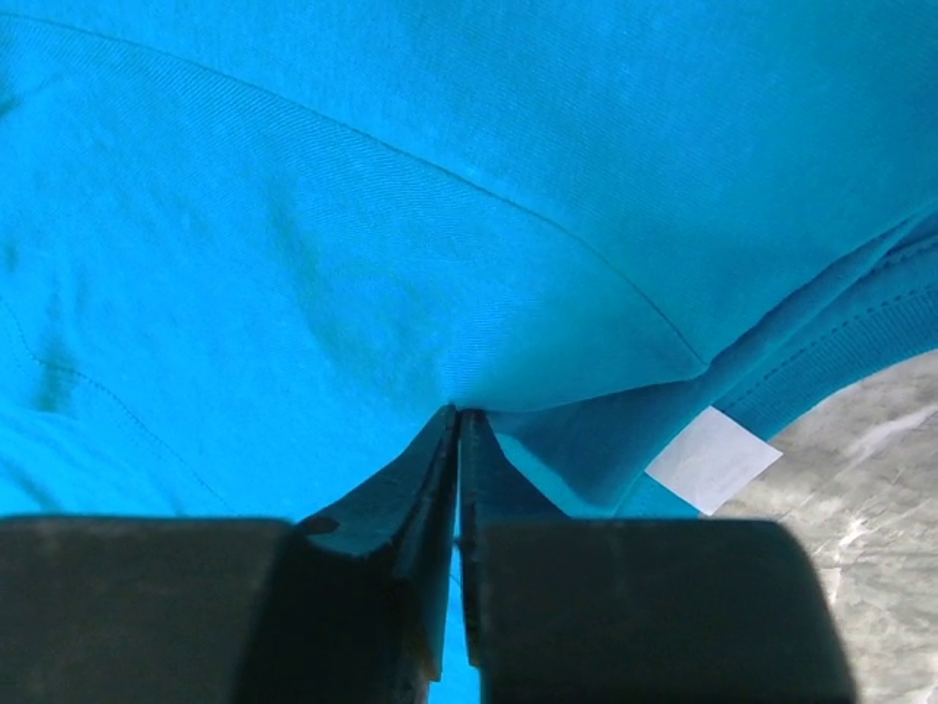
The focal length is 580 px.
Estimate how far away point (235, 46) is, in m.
0.110
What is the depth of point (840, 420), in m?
0.129
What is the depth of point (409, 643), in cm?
6.0
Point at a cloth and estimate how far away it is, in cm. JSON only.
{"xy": [298, 226], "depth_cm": 13.0}
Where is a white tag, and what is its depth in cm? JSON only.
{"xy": [714, 458], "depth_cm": 13.3}
